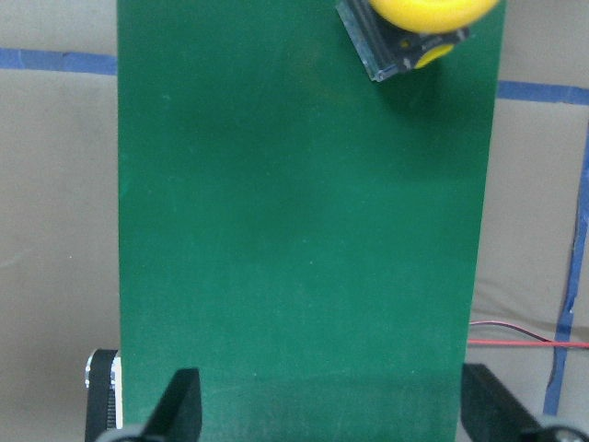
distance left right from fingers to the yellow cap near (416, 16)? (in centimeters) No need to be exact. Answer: 2 cm to the right
